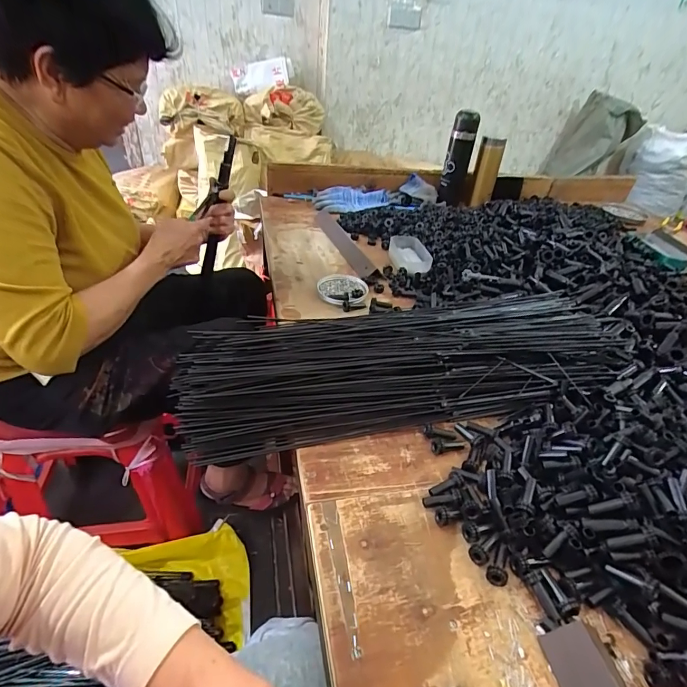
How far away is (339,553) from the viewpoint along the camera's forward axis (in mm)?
385

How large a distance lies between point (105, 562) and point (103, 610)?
0.125 feet

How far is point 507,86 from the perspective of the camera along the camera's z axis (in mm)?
2355

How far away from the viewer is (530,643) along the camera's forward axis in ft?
1.116

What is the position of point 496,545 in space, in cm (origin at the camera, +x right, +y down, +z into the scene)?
(14.5, 19.1, 39.5)

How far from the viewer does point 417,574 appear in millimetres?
376

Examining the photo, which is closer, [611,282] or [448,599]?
[448,599]

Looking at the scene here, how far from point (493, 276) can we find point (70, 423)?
0.823m

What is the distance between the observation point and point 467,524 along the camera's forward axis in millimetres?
402

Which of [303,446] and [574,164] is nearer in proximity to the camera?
[303,446]

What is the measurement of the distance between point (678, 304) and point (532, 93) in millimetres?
2238

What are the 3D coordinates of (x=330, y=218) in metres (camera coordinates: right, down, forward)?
(-0.031, -0.294, 0.988)

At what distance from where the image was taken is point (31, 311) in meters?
0.538

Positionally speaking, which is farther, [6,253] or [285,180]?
[285,180]

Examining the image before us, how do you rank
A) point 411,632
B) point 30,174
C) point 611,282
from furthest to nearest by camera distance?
point 611,282 > point 30,174 > point 411,632

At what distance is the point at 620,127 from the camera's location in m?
2.294

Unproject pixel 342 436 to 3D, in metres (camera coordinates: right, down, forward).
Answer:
(-0.002, 0.109, 0.492)

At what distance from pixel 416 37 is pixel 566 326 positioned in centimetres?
214.8

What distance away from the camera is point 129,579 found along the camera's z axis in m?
0.336

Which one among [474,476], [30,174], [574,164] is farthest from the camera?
[574,164]

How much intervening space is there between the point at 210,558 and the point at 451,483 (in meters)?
0.846

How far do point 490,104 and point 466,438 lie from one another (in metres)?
2.543

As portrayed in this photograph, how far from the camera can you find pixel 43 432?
2.566 ft
